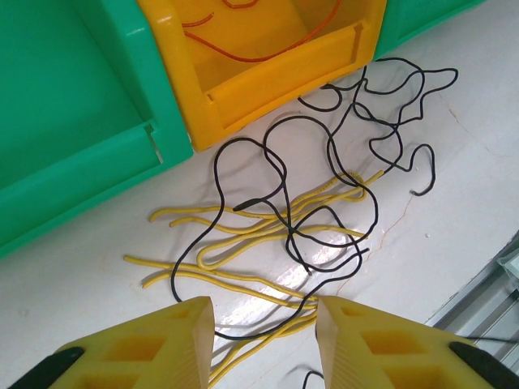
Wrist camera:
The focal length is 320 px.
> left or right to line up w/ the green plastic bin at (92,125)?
I'd say left.
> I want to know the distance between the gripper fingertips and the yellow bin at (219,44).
The yellow bin at (219,44) is 157 millimeters away.
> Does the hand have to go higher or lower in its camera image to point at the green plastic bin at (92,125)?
Up.
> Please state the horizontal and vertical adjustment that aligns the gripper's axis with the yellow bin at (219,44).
Move the gripper 27 millimeters left and 70 millimeters up.
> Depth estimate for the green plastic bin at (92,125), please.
Looks like 166 millimeters.
